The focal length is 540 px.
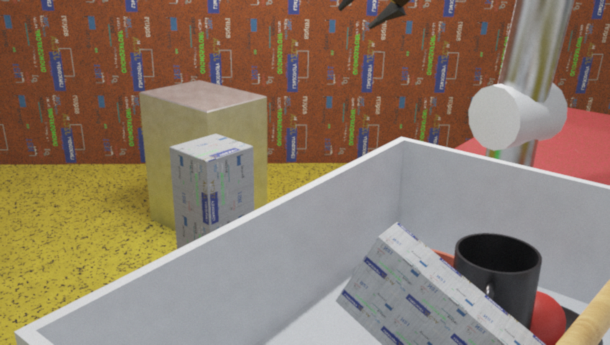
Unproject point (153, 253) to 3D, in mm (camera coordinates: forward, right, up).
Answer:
(2095, -583, -311)

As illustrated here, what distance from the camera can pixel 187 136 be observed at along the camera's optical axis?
2021 millimetres

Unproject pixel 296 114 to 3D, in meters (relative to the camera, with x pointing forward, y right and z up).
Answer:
(2.907, -0.044, 0.309)

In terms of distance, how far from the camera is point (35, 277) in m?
1.928

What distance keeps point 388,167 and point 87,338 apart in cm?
49.8

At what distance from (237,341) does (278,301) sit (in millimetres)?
73

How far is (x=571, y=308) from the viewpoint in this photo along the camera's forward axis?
0.722 metres

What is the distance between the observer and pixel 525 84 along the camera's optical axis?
0.880 meters

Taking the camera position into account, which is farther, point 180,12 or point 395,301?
point 180,12

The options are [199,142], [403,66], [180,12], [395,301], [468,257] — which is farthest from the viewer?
[403,66]

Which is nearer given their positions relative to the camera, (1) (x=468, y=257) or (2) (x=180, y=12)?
(1) (x=468, y=257)

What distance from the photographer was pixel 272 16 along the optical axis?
270.6 centimetres

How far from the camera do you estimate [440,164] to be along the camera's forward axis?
807 millimetres

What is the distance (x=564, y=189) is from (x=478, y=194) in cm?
11.6

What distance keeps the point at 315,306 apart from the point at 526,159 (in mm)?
472

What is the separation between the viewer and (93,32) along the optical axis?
2674 millimetres

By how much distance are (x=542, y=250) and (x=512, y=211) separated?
65mm

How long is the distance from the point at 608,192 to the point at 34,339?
646 millimetres

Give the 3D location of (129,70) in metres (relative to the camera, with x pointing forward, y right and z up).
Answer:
(2.756, -0.891, 0.515)

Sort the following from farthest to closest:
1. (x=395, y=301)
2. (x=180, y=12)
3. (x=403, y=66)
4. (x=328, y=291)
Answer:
1. (x=403, y=66)
2. (x=180, y=12)
3. (x=328, y=291)
4. (x=395, y=301)

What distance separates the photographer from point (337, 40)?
2.774 m

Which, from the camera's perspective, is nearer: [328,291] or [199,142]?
[199,142]

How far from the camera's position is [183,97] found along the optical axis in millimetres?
2080
